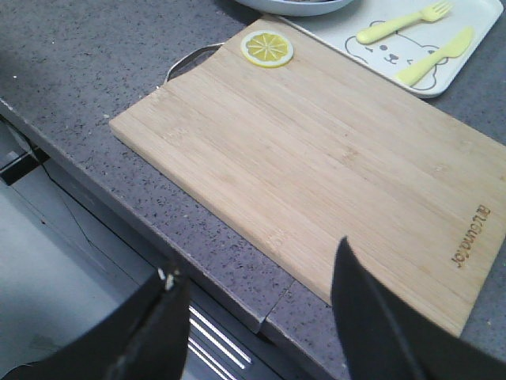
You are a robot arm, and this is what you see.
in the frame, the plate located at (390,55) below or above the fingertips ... above
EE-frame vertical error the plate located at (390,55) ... up 47 millimeters
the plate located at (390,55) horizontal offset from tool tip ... right 161 millimeters
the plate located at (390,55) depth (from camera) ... 466 millimeters
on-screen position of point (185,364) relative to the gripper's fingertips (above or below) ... below
